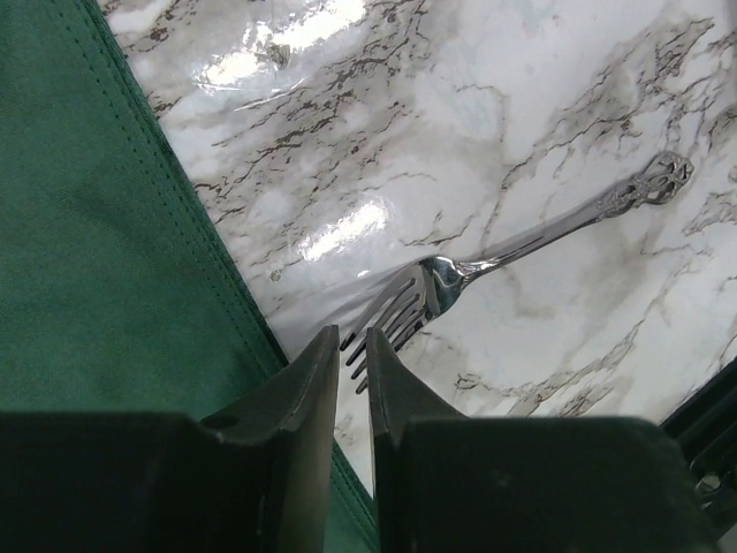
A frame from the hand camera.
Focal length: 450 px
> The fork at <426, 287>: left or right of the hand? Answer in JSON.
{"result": "right"}
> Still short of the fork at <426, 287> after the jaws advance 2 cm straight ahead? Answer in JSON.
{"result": true}
